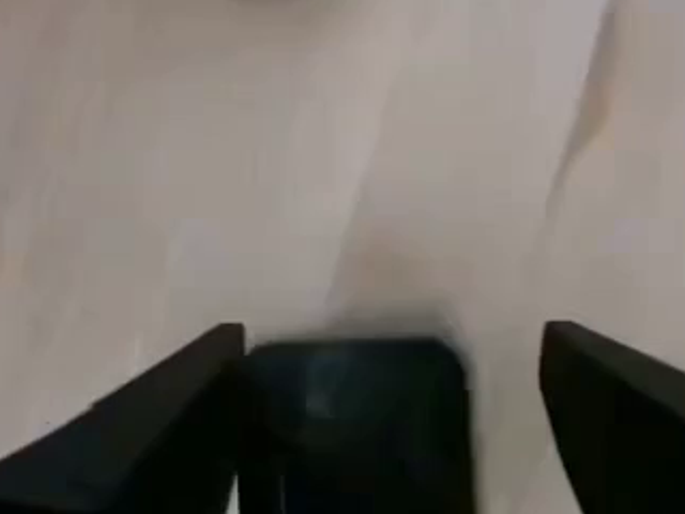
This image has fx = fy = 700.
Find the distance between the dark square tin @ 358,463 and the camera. Approx. 85 mm.
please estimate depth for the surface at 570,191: Approx. 166 mm.
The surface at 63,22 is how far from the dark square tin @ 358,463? Approx. 154 mm.
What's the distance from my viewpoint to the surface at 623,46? Approx. 166 mm.
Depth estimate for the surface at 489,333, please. Approx. 167 mm.
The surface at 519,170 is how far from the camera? Approx. 167 mm.
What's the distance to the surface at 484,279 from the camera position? Approx. 167 mm.
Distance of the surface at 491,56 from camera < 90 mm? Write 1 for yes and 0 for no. 0
